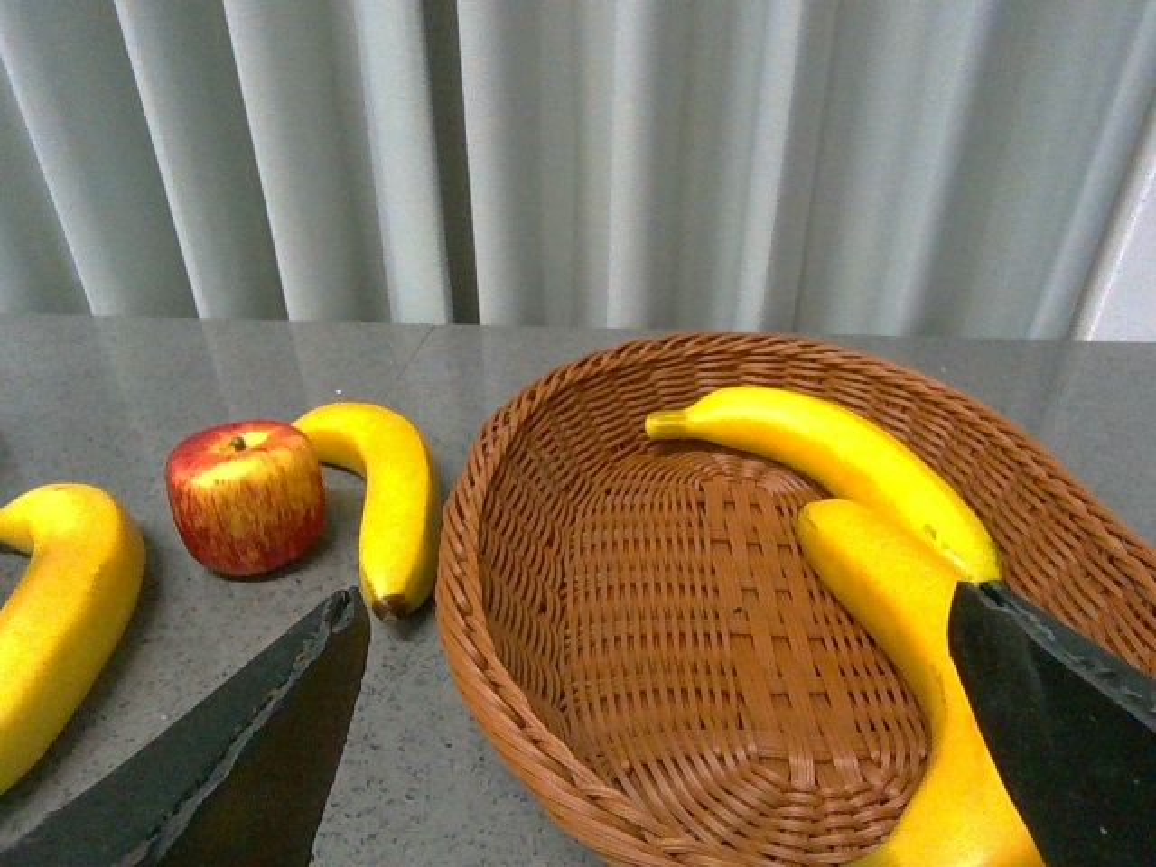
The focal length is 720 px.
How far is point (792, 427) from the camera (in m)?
0.382
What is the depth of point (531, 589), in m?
0.300
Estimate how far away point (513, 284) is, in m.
0.631
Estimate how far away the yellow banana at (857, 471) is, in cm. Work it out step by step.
Real size: about 15.8 cm
Endpoints: (699, 400), (984, 528)
Apparent size = sqrt((984 - 699)^2 + (528 - 400)^2) = 312 px
Depth = focal length * real size / apparent size = 720 * 15.8 / 312 = 36.5 cm
